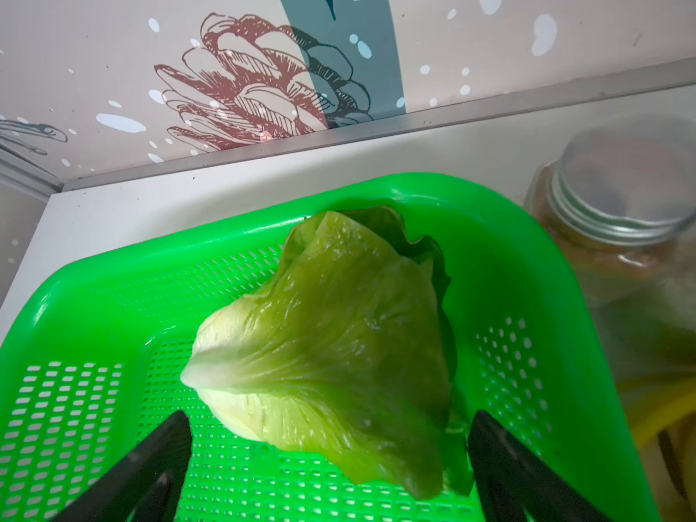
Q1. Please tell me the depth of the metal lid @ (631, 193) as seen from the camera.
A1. roughly 10.5 centimeters

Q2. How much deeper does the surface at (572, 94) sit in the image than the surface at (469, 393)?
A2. roughly 7.3 centimeters

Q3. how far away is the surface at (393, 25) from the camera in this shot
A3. roughly 25.1 centimeters

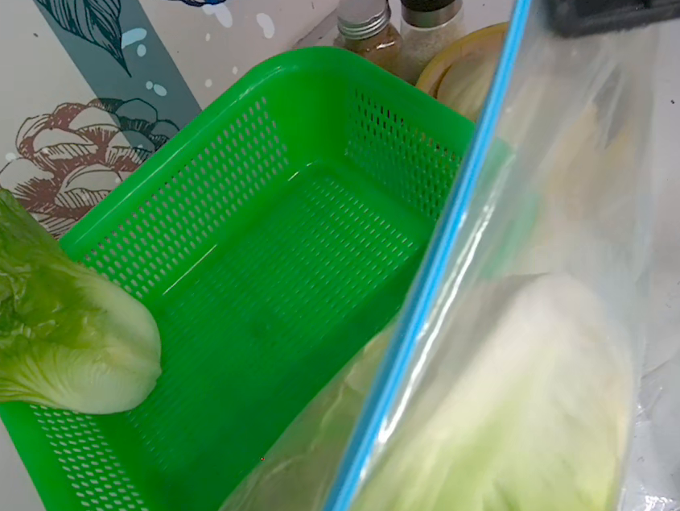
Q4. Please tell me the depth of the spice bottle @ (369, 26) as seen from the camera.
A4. roughly 46.8 centimeters

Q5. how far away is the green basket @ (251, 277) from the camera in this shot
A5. roughly 48.6 centimeters

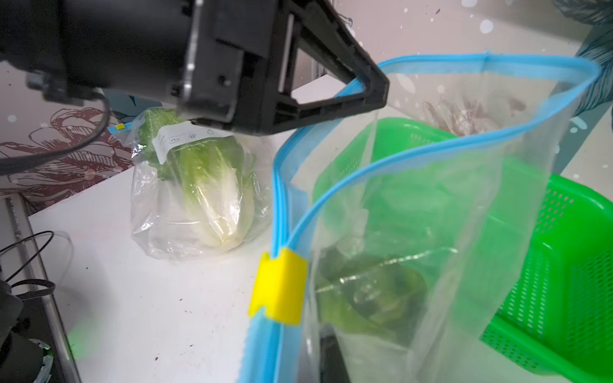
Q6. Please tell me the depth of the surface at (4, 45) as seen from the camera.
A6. roughly 8.1 centimeters

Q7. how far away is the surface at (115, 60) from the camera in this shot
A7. roughly 9.0 centimeters

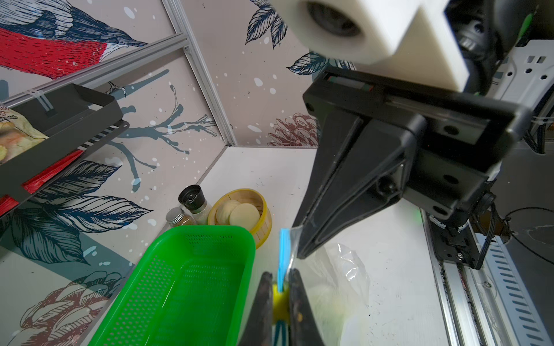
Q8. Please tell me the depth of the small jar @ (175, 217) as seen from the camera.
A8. roughly 49.0 centimeters

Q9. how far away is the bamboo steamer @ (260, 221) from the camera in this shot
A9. roughly 48.5 centimeters

